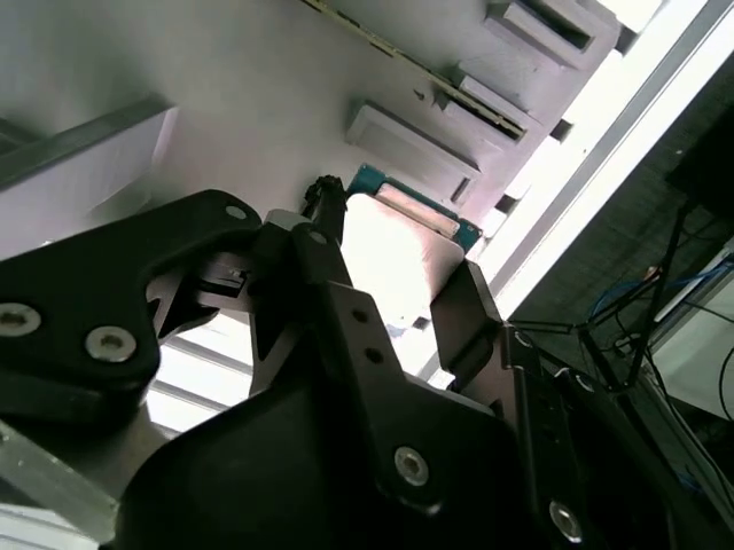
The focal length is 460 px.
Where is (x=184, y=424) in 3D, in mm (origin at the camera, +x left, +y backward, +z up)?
(121, -300, -102)

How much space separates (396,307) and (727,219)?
1.274m

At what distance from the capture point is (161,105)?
0.188 m

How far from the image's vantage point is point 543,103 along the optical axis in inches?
7.30

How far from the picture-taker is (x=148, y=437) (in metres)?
0.066

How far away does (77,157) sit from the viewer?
133 mm

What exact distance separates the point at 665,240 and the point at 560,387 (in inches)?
49.36

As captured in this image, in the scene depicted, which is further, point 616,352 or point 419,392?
point 616,352

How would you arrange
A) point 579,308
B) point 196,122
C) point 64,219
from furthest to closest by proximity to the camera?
1. point 579,308
2. point 196,122
3. point 64,219

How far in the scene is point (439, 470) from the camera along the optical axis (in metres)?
0.068

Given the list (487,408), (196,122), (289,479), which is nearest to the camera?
(289,479)

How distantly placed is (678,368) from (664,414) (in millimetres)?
270

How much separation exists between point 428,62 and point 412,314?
10.0 cm

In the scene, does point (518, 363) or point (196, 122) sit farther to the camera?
point (196, 122)

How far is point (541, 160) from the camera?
0.671ft

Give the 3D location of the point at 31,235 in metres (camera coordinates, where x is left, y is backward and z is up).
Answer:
(0.095, -0.128, 0.010)

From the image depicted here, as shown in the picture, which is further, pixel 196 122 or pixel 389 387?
pixel 196 122

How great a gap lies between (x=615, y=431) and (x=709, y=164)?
3.984 feet

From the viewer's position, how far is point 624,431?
10.1 cm

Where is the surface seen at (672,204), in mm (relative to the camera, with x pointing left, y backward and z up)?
(-744, -1090, 162)

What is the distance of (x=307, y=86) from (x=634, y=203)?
1133 mm

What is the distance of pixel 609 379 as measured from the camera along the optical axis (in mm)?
961

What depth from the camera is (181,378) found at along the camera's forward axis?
28.0 centimetres
